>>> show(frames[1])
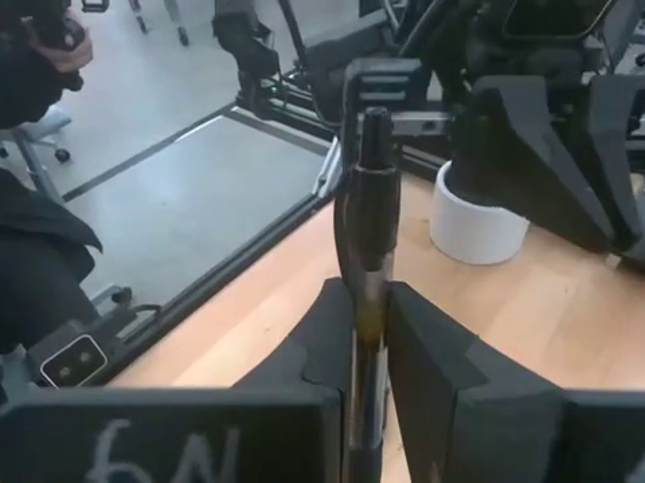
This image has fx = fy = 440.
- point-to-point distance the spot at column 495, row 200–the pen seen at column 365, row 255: 13 centimeters
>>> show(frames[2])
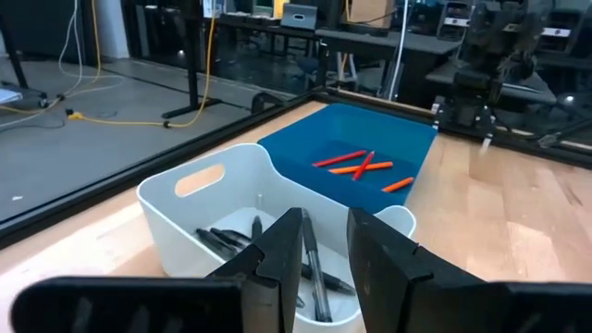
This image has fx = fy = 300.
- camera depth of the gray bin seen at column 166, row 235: 22 centimeters
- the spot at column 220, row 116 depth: 302 centimeters
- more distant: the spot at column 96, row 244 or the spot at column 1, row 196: the spot at column 1, row 196
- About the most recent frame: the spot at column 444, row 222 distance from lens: 38 centimeters
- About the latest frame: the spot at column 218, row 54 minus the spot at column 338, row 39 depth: 307 centimeters
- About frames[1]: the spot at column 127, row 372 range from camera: 39 centimeters
